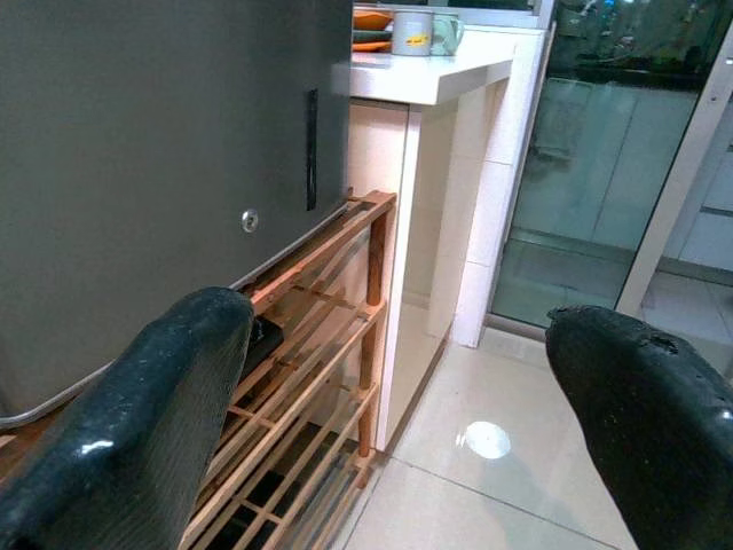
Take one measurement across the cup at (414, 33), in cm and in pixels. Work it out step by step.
Actual size ≈ 7.4 cm
Opposite edges: (393, 32), (431, 34)
Size in pixels = √((431 − 393)² + (34 − 32)²) = 38 px
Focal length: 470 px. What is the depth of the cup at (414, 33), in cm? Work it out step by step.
Depth = focal length × actual size ÷ size in pixels = 470 × 7.4 ÷ 38 = 91.5 cm
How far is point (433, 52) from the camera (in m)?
0.945
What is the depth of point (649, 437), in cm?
7.0
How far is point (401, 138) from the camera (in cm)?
63.0
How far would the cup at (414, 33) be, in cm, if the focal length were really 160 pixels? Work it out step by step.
Depth = focal length × actual size ÷ size in pixels = 160 × 7.4 ÷ 38 = 31.2 cm
